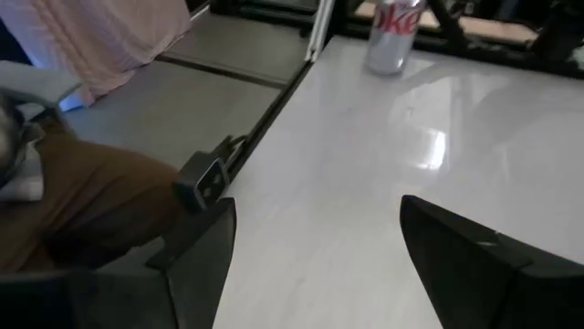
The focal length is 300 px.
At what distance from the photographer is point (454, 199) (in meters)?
0.311

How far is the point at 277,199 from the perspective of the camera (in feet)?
1.023

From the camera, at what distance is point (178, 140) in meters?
1.551

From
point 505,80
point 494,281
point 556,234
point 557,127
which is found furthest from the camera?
point 505,80

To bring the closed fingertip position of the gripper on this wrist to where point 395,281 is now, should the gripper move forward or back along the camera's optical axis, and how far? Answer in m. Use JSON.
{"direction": "forward", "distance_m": 0.145}

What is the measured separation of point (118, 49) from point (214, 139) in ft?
3.122

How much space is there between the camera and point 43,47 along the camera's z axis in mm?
1484

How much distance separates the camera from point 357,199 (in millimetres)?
312

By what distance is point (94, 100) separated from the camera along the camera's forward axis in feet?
5.951

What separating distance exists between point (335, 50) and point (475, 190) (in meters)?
0.330

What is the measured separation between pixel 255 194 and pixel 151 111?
1.633 metres

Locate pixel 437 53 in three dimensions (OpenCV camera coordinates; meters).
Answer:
(0.254, -0.193, 0.516)

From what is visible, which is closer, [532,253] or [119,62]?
[532,253]

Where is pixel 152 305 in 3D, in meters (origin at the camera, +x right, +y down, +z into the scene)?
(-0.027, 0.027, 0.057)

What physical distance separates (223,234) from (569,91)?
0.570 m

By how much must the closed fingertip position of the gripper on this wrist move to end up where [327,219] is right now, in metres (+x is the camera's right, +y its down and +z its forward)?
(0.024, 0.036, 0.187)

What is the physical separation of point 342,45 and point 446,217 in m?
0.509

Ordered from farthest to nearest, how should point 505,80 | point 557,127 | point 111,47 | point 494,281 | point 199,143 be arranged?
point 111,47 > point 199,143 > point 505,80 > point 557,127 > point 494,281

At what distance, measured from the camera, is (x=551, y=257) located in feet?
0.206

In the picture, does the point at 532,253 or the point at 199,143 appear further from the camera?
the point at 199,143

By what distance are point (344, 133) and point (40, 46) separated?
70.91 inches

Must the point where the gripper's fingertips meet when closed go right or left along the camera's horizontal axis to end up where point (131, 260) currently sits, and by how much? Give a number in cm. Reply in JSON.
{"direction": "left", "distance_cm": 4.5}

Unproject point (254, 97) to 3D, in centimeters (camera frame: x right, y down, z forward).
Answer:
(-22.6, -40.4, 179.7)

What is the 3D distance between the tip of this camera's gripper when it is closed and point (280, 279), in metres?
0.167

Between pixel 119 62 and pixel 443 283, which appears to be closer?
pixel 443 283

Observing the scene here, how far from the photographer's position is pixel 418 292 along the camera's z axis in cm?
24.8

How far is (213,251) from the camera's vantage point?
0.279 feet
